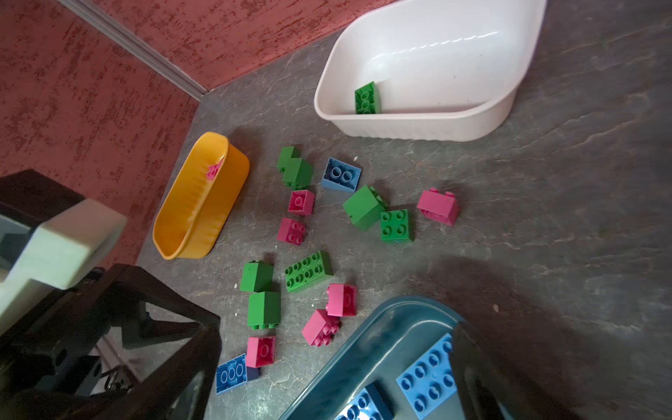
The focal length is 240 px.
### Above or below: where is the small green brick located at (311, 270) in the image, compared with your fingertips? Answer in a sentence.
In the image, the small green brick located at (311, 270) is above the fingertips.

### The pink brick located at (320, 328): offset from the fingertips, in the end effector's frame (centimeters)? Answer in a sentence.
Measured from the fingertips in the gripper's own frame, the pink brick located at (320, 328) lies 1.0 centimetres to the left, 14.6 centimetres down and 11.3 centimetres forward.

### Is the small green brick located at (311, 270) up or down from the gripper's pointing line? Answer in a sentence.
In the gripper's own frame, the vertical direction toward the small green brick located at (311, 270) is down.

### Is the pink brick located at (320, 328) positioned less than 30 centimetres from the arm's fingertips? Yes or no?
yes

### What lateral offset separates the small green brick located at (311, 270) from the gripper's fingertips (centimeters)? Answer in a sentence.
The horizontal offset in the image from the tool tip to the small green brick located at (311, 270) is 2.3 centimetres to the left.

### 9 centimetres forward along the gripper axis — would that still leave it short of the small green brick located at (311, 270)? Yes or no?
yes

